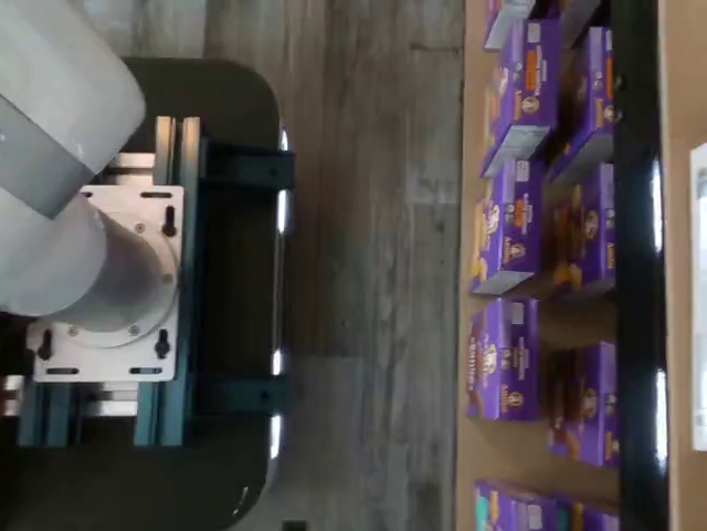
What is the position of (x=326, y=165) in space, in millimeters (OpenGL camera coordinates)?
(-60, 184, -1092)

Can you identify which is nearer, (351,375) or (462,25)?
(351,375)

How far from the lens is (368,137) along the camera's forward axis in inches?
43.35

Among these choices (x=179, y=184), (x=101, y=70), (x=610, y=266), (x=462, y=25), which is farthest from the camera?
(x=462, y=25)

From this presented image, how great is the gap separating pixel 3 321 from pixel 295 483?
0.50 meters

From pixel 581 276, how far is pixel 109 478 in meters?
0.60

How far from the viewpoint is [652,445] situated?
0.33 meters

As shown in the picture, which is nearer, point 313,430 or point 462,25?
point 313,430

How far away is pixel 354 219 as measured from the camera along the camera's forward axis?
3.532 feet

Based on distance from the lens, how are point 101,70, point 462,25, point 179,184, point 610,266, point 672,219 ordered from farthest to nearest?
point 462,25, point 610,266, point 179,184, point 101,70, point 672,219

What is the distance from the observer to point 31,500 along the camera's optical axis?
673 mm

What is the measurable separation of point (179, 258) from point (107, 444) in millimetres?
208

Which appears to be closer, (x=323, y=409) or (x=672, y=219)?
(x=672, y=219)

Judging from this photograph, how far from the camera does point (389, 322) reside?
1.05 meters

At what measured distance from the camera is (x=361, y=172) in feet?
3.58

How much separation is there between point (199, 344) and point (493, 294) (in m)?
0.46

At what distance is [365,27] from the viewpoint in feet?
3.73

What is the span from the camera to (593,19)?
38.29 inches

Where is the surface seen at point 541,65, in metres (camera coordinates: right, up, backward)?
(0.220, 0.260, -0.823)

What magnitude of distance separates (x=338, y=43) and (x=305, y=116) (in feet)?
0.46

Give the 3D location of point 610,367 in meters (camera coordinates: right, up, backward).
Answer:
(0.281, -0.102, -0.760)

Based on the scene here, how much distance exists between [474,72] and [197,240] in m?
0.59

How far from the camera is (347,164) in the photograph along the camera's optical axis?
1.09m
